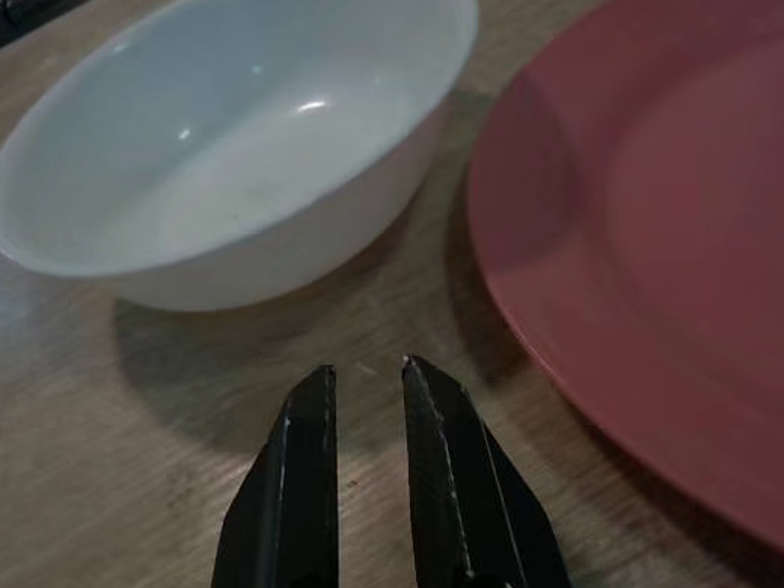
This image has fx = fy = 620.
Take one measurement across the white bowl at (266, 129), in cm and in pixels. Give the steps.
Actual size ≈ 13.0 cm
Edges: (15, 260), (476, 20)
Size in pixels = √((476 - 15)² + (260 - 20)²) = 520 px
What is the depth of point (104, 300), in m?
0.21
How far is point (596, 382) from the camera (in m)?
0.11
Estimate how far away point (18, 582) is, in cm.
14.7
